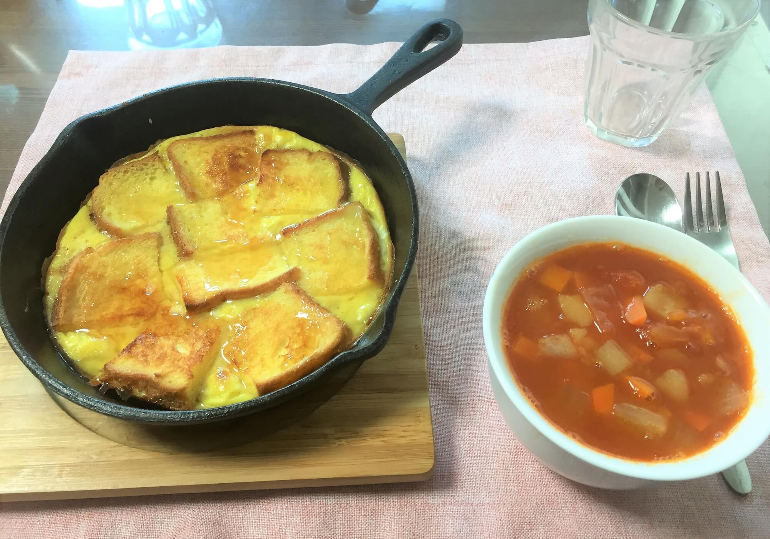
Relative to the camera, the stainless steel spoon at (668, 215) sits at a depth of 33 centimeters.
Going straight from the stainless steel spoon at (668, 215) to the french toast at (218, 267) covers 22 centimeters.
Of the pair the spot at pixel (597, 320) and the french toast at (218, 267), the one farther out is the french toast at (218, 267).
